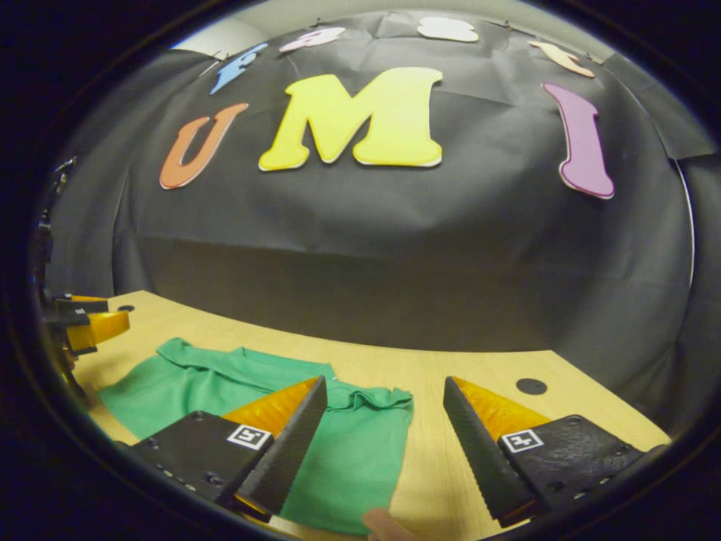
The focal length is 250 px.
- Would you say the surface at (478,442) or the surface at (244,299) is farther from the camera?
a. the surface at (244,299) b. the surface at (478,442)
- a
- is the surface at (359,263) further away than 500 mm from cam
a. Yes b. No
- b
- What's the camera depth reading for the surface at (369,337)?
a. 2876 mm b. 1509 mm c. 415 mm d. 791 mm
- c
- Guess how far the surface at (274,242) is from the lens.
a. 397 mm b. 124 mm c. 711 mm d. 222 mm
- a
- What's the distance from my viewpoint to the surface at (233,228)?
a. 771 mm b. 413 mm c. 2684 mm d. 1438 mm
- b
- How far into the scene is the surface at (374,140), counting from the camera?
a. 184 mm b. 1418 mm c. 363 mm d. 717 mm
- c
